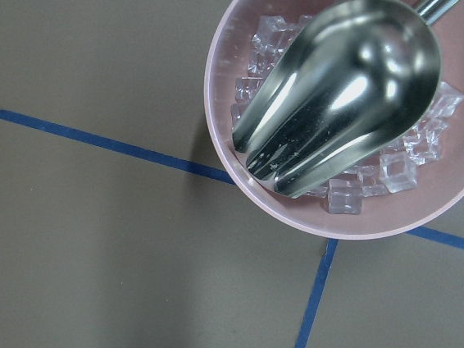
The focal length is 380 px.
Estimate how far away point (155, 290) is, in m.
0.364
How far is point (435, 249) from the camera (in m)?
0.347
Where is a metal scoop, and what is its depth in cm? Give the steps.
Position in the image: (342, 92)
Edges: (303, 29), (405, 131)
Span in pixels = √((405 - 303)² + (131 - 29)²) = 144 px
Real span ≈ 9.8 cm
Distance = focal length × real span / span in pixels = 380 × 9.8 / 144 = 25.9 cm
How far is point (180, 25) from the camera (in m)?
0.349
